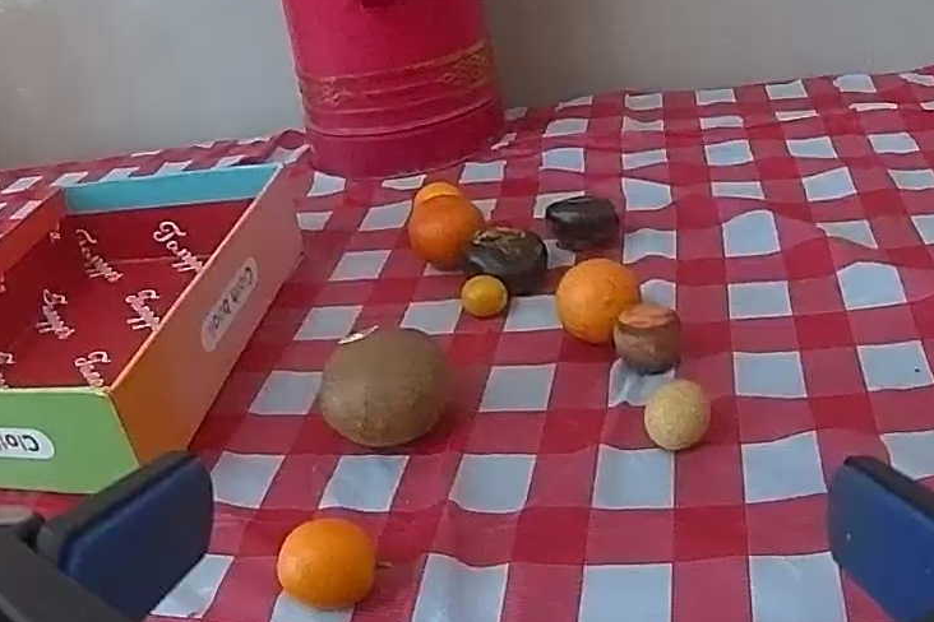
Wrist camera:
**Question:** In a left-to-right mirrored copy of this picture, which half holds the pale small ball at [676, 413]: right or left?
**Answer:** Left.

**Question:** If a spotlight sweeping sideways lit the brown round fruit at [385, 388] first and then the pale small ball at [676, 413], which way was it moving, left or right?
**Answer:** Right.

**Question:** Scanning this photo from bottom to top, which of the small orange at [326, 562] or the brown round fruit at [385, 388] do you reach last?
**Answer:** The brown round fruit.

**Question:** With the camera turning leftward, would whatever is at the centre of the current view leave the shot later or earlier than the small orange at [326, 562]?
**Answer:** Earlier.

